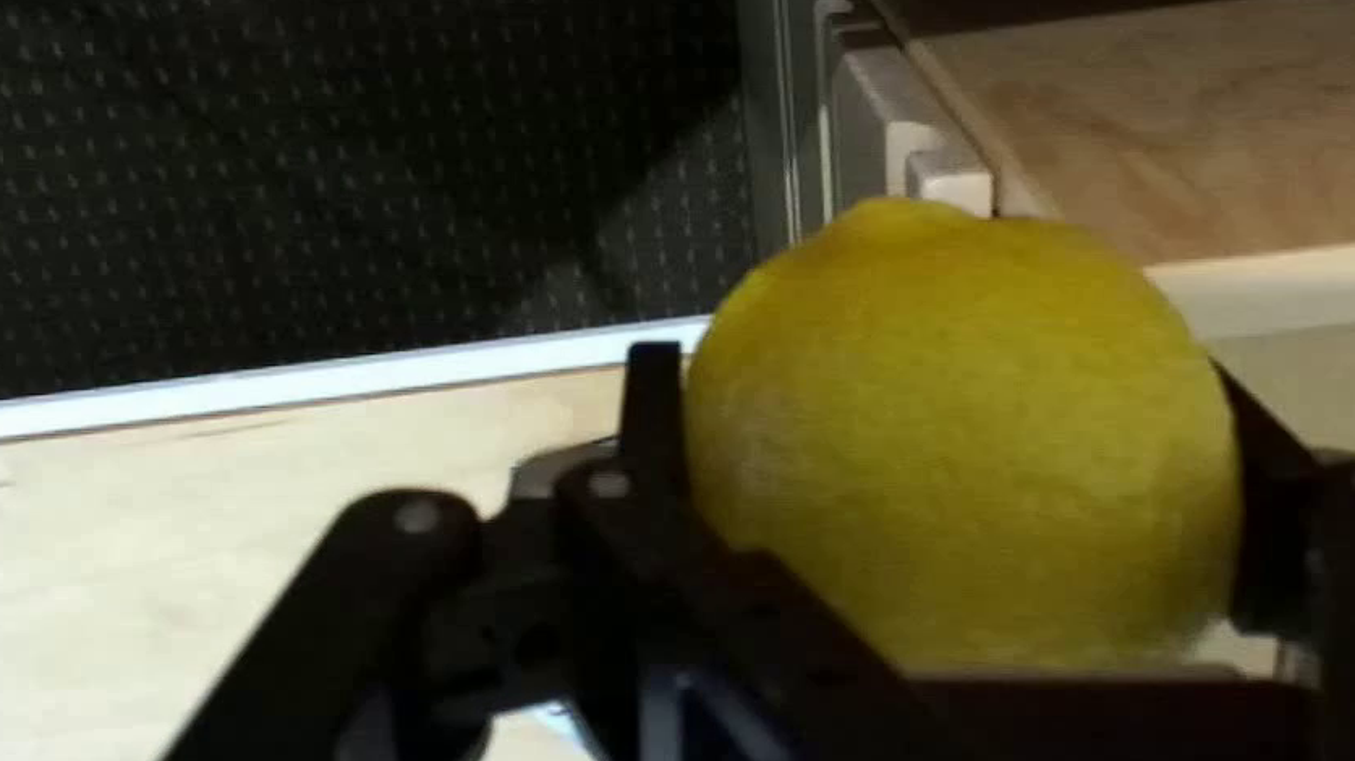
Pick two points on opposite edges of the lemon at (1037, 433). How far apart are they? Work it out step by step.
True span ≈ 6.1 cm
Endpoints: (689, 439), (1231, 430)
Span in the image = √((1231 − 689)² + (439 − 430)²) = 542 px
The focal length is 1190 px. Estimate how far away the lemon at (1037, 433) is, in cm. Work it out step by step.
Depth = focal length × true span / span in the image = 1190 × 6.1 / 542 = 13.4 cm
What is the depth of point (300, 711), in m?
0.089
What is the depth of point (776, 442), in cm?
13.2
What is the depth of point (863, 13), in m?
0.451
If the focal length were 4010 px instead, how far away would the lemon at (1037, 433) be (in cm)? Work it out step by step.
Depth = focal length × true span / span in the image = 4010 × 6.1 / 542 = 45.1 cm
